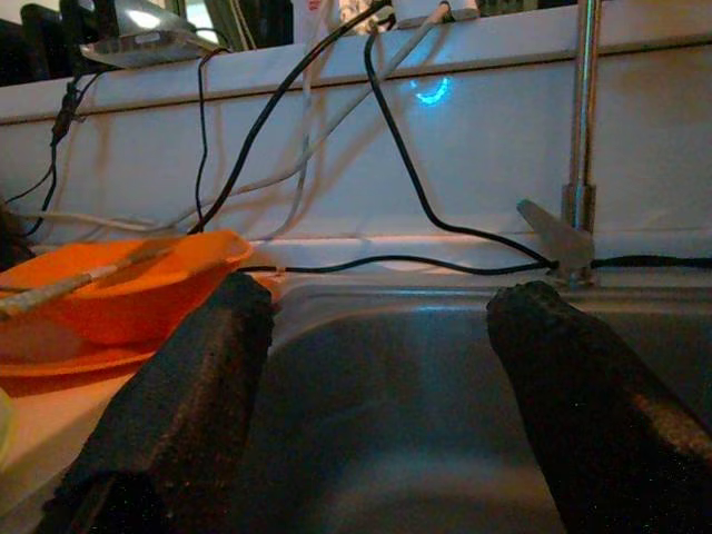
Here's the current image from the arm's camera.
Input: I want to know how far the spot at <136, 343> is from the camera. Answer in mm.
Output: 317 mm
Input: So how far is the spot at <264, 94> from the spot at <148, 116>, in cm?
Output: 14.5 cm
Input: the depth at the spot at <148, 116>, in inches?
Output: 19.7 in
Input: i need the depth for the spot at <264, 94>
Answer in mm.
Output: 459 mm
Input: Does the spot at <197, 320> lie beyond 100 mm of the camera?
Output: no
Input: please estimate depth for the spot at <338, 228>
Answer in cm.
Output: 48.8 cm
